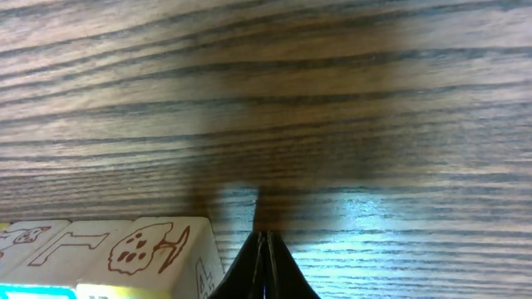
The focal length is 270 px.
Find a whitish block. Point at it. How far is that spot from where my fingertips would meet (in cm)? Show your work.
Where the fingertips would meet: pixel (263, 247), depth: about 9.5 cm
Whitish block: pixel (161, 264), depth: about 7.6 cm
Ahead = object depth - fingertip depth = 7.6 - 9.5 = -1.9 cm
Right of the fingertips: about -2.9 cm
Down from the fingertips: about -0.2 cm
Straight-line distance = sqrt(ahead^2 + right^2 + down^2) = sqrt((-1.9)^2 + (-2.9)^2 + (-0.2)^2) = 3.5 cm
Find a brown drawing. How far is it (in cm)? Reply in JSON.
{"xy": [134, 250], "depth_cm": 8.4}
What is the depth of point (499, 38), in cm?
6.1
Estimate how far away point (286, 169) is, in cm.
8.3
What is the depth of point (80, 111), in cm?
8.7
